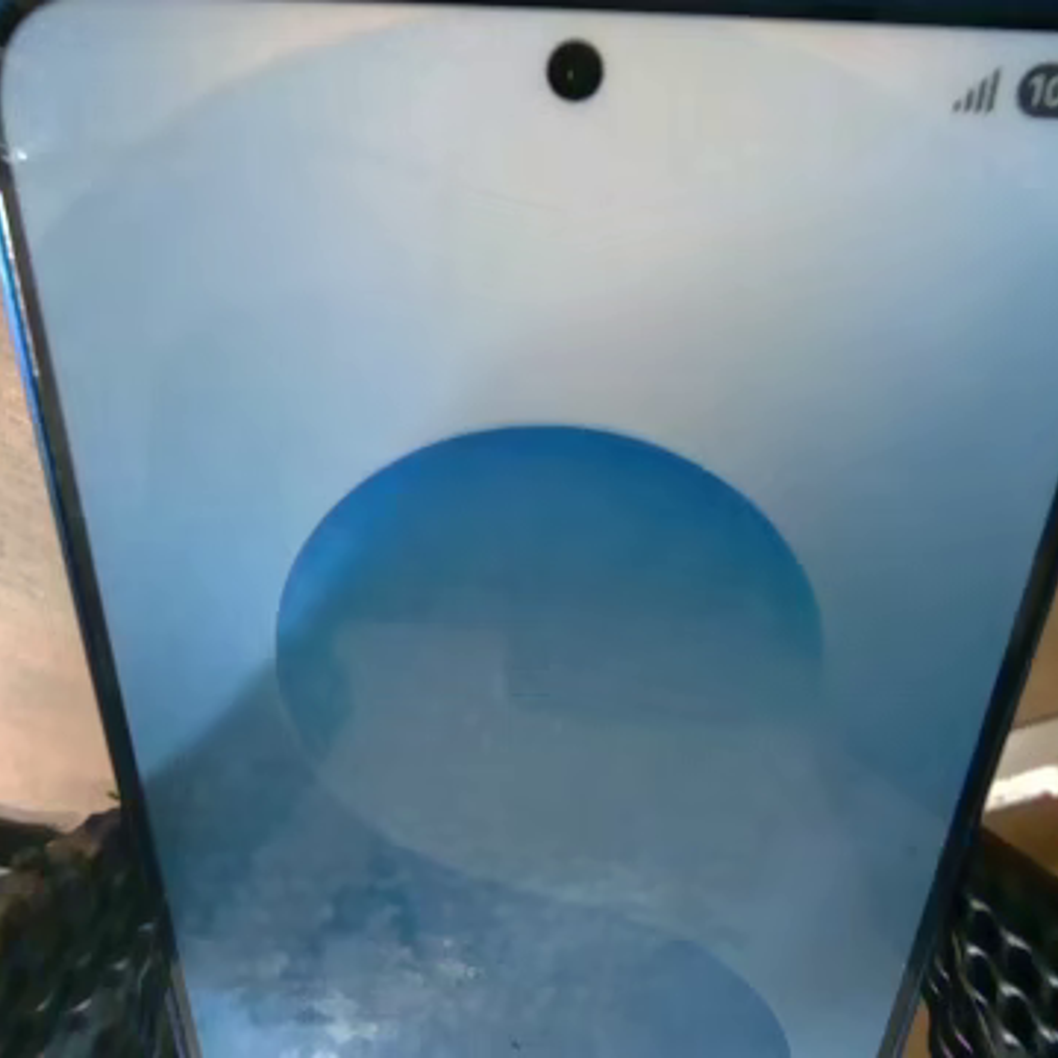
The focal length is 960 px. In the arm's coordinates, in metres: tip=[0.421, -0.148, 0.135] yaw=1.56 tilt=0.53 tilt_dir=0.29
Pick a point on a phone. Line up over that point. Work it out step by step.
Phone: at (577, 318)
Where the gripper would land: (553, 868)
Error right in the picture ≈ 0.005 m
Error up in the picture ≈ 0.052 m
Picture right, in the arm's axes = (cos(yaw), sin(yaw)) = (cos(1.56), sin(1.56)) = (0.011, 1.000)
Picture up, in the arm's axes = (-sin(yaw), cos(yaw)) = (-1.000, 0.011)
Move = error right × picture right + error up × picture up = 0.005 × (0.011, 1.000) + 0.052 × (-1.000, 0.011) = (-0.052, 0.006) m
Goal = tip + move = (0.421, -0.148) + (-0.052, 0.006) = (0.369, -0.142) m
Length of the move = √((-0.052)² + 0.006²) = 0.052 m
Lined up to begin with (within 0.02 m)? 0.052 ≥ 0.02, so no
